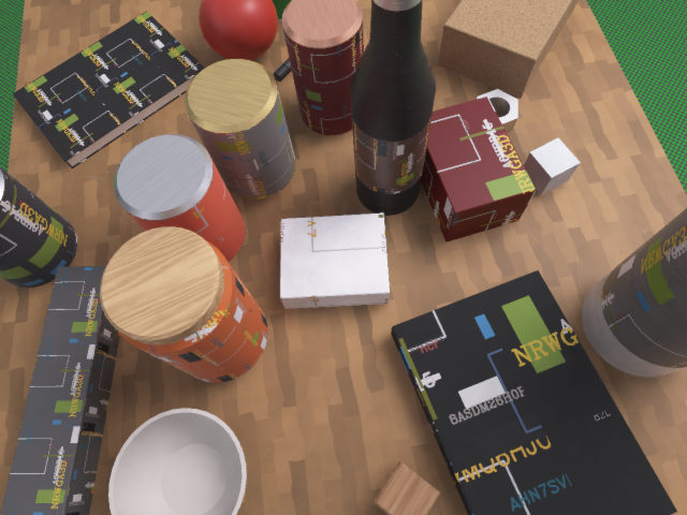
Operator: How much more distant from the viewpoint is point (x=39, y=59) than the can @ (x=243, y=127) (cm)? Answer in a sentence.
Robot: The camera's distance to point (x=39, y=59) is greater than its distance to the can @ (x=243, y=127) by 18.5 cm.
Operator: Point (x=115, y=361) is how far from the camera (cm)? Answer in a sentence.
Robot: The photo places point (x=115, y=361) at a depth of 42.8 cm.
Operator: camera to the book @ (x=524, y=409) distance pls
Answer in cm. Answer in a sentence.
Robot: Looking through the camera, the book @ (x=524, y=409) is about 37.4 cm away.
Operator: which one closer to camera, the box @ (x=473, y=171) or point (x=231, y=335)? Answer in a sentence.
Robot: Of the box @ (x=473, y=171) and point (x=231, y=335), the camera is closer to point (x=231, y=335).
